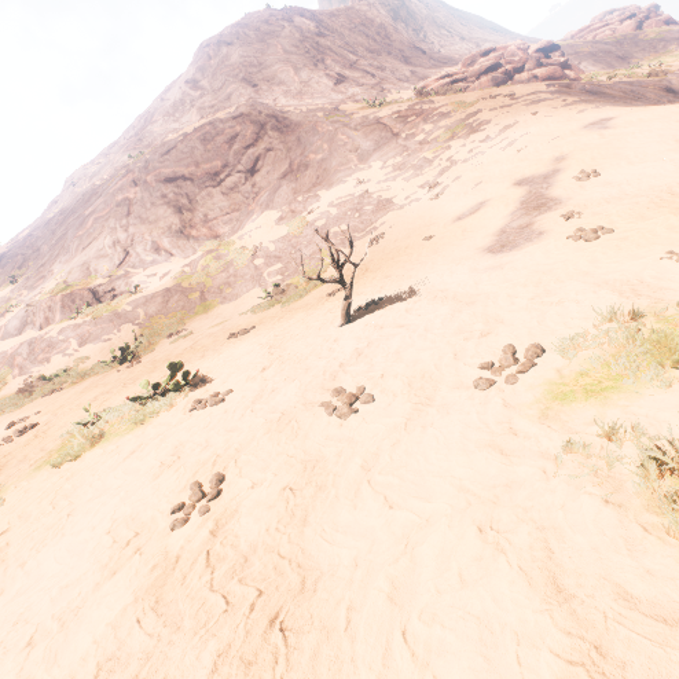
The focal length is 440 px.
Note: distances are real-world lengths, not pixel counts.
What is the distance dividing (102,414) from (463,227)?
32.0ft

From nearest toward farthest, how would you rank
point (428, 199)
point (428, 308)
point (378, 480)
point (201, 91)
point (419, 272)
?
1. point (378, 480)
2. point (428, 308)
3. point (419, 272)
4. point (428, 199)
5. point (201, 91)

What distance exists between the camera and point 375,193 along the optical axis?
725 inches

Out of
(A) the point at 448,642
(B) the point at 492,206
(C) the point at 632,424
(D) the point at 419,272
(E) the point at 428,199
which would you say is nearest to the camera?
(A) the point at 448,642

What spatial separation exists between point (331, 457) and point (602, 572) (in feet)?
8.34

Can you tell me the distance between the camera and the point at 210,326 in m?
15.5

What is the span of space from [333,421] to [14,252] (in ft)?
143

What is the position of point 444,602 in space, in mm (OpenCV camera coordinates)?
(585, 1430, 2469)

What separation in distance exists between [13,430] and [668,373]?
44.2 feet

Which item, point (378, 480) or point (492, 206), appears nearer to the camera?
point (378, 480)

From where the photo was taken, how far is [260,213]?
76.8 ft

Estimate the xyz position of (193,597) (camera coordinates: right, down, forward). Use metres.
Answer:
(-1.02, 1.81, 3.37)

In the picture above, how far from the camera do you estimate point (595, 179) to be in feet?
33.7

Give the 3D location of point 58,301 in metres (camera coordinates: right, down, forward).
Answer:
(-13.65, -1.96, 22.84)

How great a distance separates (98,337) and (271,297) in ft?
27.2

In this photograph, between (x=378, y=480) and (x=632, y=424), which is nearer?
(x=632, y=424)

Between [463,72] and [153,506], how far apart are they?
35719mm

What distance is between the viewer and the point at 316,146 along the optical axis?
2369 centimetres

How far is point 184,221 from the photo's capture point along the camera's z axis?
2573 centimetres

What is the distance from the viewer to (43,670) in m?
3.36

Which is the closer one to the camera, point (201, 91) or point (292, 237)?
point (292, 237)

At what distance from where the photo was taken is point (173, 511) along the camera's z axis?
4.63 meters

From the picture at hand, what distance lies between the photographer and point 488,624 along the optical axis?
2264 millimetres
